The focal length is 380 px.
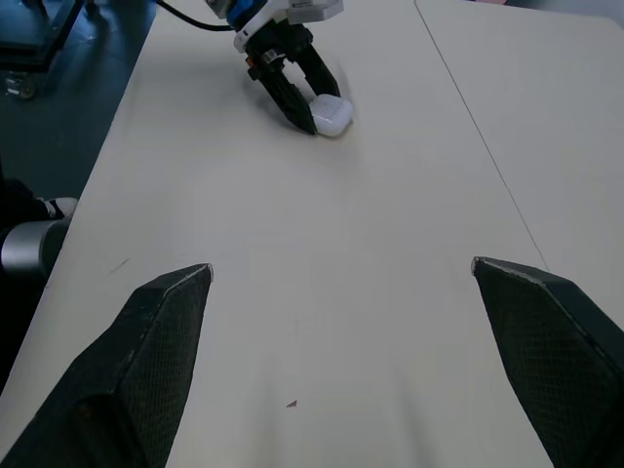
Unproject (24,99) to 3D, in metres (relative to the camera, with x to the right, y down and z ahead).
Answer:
(-0.897, -0.428, 1.168)

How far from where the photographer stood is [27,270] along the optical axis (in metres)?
0.35

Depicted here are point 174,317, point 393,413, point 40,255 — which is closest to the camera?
point 174,317

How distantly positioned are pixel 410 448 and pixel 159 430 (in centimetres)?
20.3

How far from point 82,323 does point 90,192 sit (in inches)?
4.56

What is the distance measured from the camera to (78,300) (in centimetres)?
25.6

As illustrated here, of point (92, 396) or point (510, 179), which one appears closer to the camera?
point (92, 396)

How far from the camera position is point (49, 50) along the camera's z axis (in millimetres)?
1150

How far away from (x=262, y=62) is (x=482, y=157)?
0.24 m

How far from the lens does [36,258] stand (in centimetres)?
35.7

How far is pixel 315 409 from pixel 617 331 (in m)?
0.20

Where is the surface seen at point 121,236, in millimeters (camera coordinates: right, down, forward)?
(-146, 0, 288)

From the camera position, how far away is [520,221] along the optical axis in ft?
1.16

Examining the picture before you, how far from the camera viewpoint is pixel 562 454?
6.8 centimetres

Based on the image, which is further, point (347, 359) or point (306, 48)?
point (306, 48)

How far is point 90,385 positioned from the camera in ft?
0.18

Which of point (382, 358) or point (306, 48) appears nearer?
point (382, 358)

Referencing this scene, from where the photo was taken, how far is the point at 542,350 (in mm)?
73

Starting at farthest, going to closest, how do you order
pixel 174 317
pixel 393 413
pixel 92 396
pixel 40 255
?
pixel 40 255 → pixel 393 413 → pixel 174 317 → pixel 92 396

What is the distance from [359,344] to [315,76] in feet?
0.89

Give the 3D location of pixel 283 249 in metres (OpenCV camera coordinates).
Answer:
(-0.023, 0.010, 0.298)

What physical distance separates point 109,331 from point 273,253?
22.9 centimetres

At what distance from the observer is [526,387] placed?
79 millimetres
